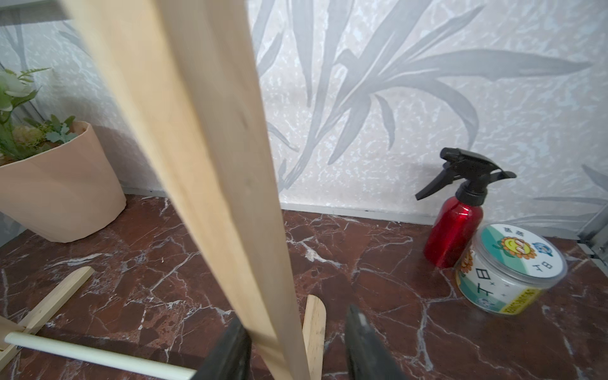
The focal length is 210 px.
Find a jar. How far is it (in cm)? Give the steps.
Location: (511, 264)
Edge pixels: (486, 310), (532, 233)
Span in pixels = √((532 − 486)² + (310 − 233)²) = 90 px
Real span ≈ 11.2 cm
Distance = focal length × real span / span in pixels = 210 × 11.2 / 90 = 26.1 cm
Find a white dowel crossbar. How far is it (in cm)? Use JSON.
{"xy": [140, 366], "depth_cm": 26.4}
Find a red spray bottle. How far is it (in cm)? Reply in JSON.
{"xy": [461, 214], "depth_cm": 28.9}
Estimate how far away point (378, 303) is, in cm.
31.2
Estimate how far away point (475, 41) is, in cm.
28.4
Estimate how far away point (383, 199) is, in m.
0.460
